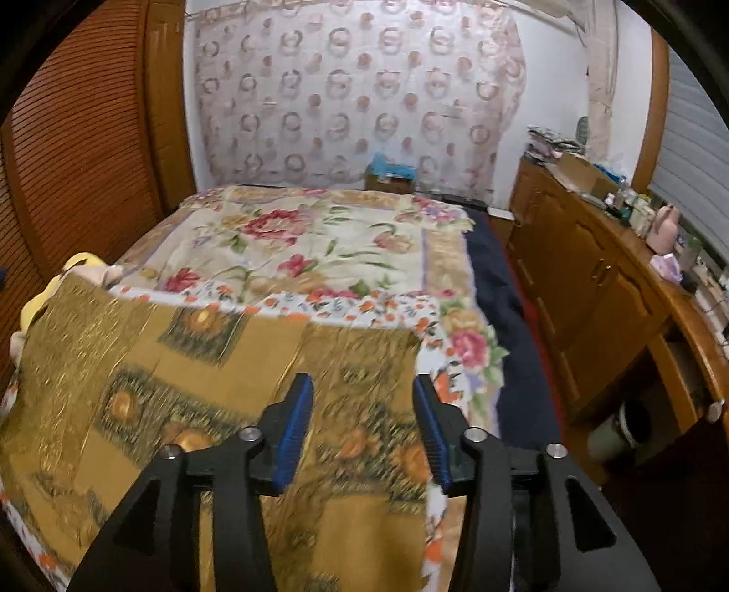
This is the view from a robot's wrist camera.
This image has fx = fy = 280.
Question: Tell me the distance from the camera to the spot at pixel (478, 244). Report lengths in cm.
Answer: Somewhere near 93.2cm.

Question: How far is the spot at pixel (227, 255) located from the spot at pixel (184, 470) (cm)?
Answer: My estimate is 84.0cm.

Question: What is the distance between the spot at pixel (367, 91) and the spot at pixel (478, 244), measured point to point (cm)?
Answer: Straight line: 128.5cm.

